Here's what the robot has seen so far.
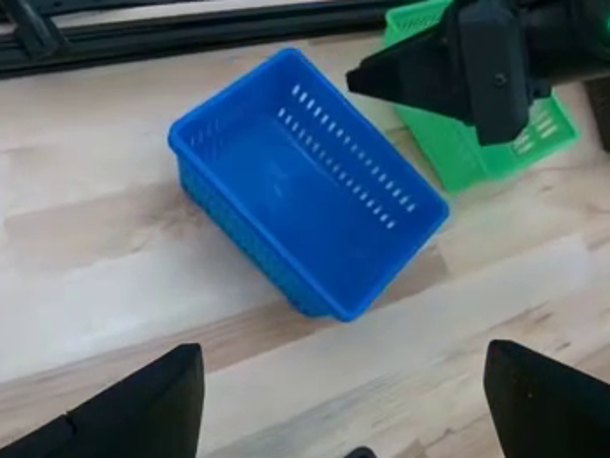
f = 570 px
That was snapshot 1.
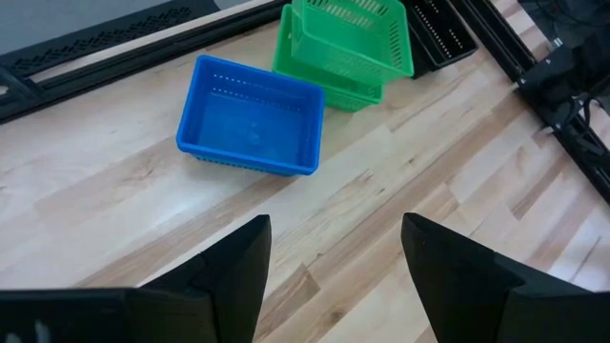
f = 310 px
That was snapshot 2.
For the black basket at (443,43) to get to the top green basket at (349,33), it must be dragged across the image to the left.
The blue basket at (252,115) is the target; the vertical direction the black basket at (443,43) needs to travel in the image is down.
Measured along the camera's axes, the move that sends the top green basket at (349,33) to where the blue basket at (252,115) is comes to 13.5 centimeters to the left, 12.8 centimeters down and 3.6 centimeters back.
